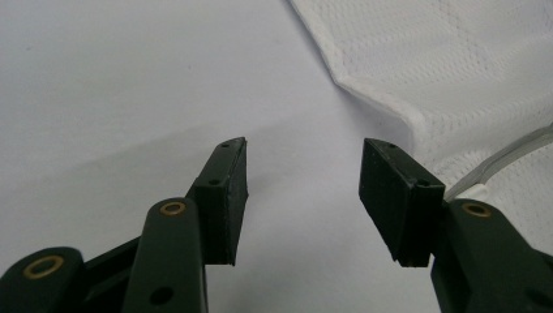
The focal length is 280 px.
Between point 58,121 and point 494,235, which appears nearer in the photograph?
point 494,235

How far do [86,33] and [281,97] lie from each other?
103 millimetres

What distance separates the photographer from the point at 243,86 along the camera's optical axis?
6.12 inches

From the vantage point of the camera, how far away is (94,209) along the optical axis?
11.7 centimetres

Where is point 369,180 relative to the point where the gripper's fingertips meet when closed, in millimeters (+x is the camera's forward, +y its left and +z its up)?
(-12, -23, -6)

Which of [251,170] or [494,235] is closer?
[494,235]

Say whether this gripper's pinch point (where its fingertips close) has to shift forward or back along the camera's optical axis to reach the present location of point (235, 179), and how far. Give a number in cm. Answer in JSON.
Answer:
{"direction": "back", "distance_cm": 2.6}

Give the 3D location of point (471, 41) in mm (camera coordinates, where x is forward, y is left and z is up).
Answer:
(230, -159, 95)

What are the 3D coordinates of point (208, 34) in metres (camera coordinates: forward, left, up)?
(0.159, 0.039, 0.069)

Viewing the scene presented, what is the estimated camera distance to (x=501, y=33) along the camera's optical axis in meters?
0.246

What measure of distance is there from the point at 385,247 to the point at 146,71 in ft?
0.504

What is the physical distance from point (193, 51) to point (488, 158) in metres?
0.199

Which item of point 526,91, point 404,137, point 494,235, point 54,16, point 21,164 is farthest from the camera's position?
point 526,91

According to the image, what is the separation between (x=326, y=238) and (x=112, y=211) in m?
0.099

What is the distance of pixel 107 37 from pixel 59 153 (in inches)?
2.49

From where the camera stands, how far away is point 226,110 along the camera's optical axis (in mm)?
148

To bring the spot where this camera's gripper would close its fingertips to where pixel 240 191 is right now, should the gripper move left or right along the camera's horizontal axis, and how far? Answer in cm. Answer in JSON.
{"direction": "left", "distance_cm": 2.2}

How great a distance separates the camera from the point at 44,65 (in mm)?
129

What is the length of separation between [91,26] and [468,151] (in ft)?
0.744

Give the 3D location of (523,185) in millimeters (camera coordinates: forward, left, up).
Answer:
(196, -172, -20)

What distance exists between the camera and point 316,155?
15.5 cm

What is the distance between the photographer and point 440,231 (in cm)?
7.2

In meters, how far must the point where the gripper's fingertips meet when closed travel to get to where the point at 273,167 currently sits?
0.036

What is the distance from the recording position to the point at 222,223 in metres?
0.074

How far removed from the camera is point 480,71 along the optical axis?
22.1 cm

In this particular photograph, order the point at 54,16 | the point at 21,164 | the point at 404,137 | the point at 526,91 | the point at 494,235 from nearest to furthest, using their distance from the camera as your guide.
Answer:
1. the point at 494,235
2. the point at 21,164
3. the point at 54,16
4. the point at 404,137
5. the point at 526,91
